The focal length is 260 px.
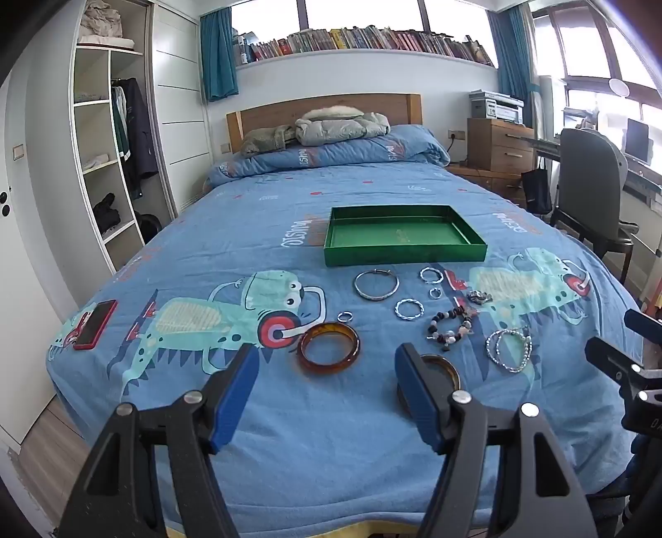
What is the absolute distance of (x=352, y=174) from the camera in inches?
46.58

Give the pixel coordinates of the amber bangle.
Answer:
(328, 347)

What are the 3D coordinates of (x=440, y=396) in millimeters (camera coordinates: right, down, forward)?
(37, 39, 71)

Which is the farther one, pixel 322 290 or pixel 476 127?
pixel 476 127

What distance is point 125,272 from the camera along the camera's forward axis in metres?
0.58

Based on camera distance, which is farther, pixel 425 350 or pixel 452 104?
pixel 452 104

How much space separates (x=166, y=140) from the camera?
1242mm

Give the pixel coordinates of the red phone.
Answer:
(96, 323)

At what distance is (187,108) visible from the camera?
1413 millimetres

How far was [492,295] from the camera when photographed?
33.9 cm

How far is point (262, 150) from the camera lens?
1415 millimetres

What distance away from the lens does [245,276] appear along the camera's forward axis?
456mm

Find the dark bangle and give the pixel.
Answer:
(444, 366)

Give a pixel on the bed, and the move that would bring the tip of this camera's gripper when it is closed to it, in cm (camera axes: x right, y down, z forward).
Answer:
(289, 199), offset (-13.6, -31.4, 72.5)

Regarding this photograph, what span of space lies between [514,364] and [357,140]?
152.4 cm

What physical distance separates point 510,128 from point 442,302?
199.3cm

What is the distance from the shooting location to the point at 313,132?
4.476ft

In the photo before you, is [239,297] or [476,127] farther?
[476,127]

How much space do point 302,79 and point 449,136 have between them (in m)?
1.33

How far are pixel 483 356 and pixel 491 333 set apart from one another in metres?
0.04

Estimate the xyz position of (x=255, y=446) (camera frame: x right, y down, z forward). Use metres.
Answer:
(-0.069, 0.161, 0.198)
